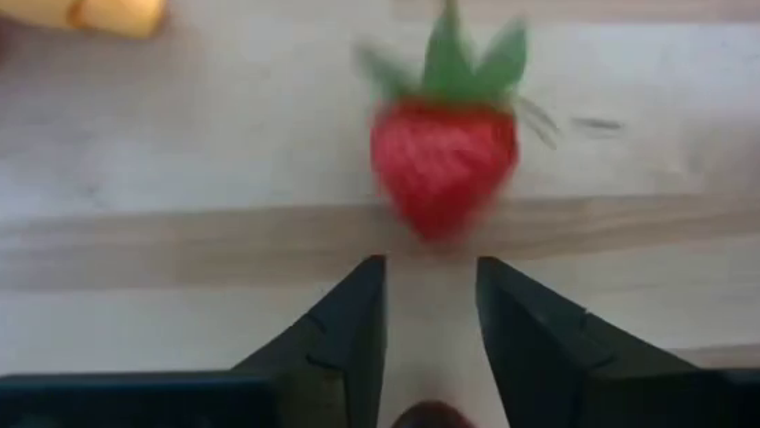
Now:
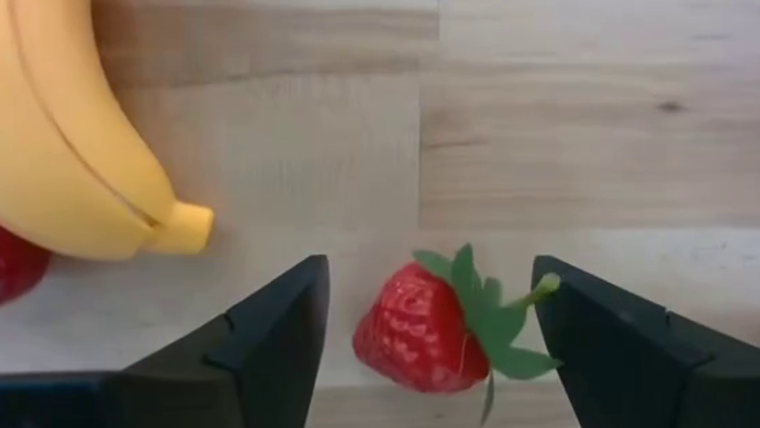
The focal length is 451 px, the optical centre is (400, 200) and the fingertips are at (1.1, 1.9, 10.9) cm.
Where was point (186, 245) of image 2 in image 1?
[125, 19]
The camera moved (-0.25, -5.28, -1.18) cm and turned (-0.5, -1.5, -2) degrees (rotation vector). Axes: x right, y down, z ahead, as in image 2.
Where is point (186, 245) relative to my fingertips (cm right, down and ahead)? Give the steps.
Same point in image 1: (125, 19)
Lens distortion: small
Without the rotation = (125, 19) rotated by (0.5, 1.5, 2) degrees = (146, 8)
Shift in y = 8 − 245 = -237 px
Pixels from centre = 8 − 200 = -192 px
Depth = (focal length × move down − pixels from centre × move ahead) ÷ shift = (451 × (-5.28) − (-192) × (-1.18)) ÷ (-237) = (-2381.28 − 226.56) ÷ (-237) = -2607.84 ÷ (-237) = 11.0 cm
Right of the camera = (x − centre x) × depth ÷ focal length = (186 − 400) × 11.0 ÷ 451 = -5.2 cm
Down from the camera = (y − centre y) × depth ÷ focal length = (245 − 200) × 11.0 ÷ 451 = 1.1 cm
From the fingertips = (right, down, depth) − fingertips = (-5.2, 1.1, 11.0) − (1.1, 1.9, 10.9) = (-6.3, -0.8, 0.1) cm
Between the fingers? no
